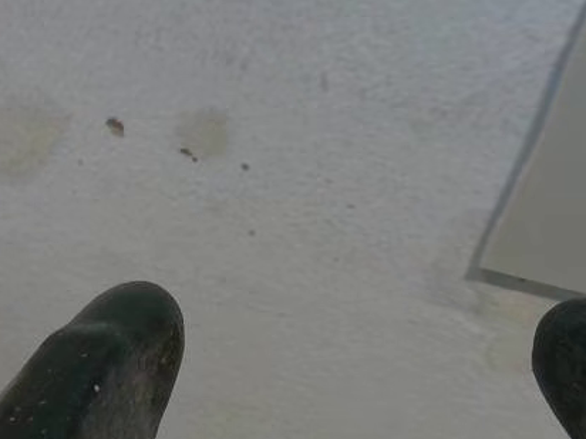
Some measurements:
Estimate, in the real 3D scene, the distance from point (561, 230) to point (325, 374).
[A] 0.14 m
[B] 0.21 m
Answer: A
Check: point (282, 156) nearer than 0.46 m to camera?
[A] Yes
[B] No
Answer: A
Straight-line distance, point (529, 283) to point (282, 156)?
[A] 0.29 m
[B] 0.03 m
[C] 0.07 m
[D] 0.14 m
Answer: D
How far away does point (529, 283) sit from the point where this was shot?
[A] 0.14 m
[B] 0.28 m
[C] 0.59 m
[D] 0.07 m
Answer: B
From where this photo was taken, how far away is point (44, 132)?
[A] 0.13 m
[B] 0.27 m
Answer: B
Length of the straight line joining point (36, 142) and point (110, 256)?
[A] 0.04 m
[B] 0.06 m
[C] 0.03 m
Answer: B
